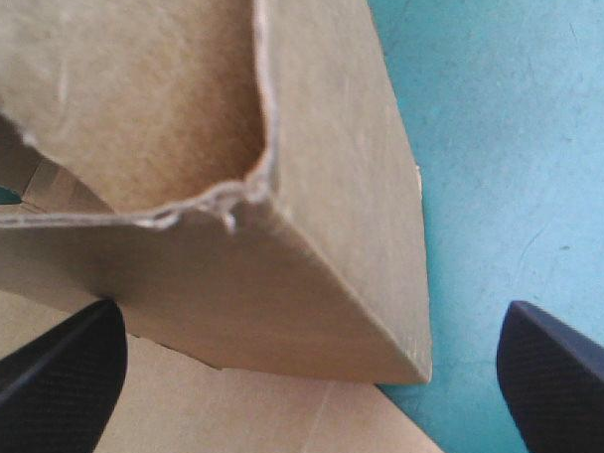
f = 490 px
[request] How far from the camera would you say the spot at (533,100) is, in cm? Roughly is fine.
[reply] approx. 26 cm
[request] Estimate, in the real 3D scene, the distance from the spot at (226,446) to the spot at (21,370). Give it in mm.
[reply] approx. 184 mm
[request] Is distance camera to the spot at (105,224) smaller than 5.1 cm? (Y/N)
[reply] N
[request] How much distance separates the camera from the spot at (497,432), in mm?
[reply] approx. 215 mm
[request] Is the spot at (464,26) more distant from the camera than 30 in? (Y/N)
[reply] N
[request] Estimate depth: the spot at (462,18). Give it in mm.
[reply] approx. 290 mm
